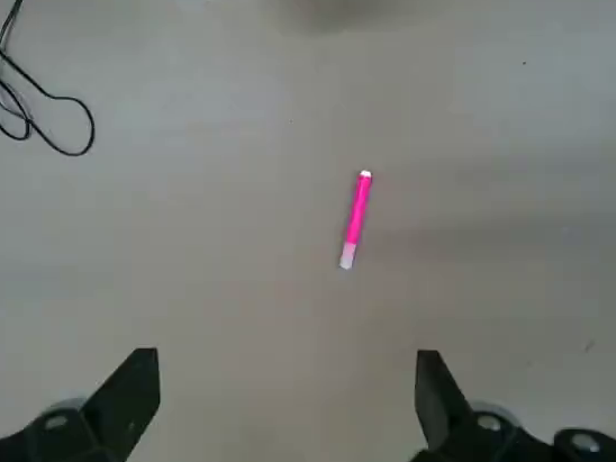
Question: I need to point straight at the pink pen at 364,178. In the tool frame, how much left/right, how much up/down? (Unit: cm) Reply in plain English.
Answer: In the tool frame, pointing the fingers straight at the pink pen at 364,178 calls for a shift of 6.7 centimeters right and 4.6 centimeters up.

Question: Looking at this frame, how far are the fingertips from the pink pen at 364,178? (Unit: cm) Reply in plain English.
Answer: The Euclidean distance from the gripper fingertips to the pink pen at 364,178 is 42.2 centimeters.

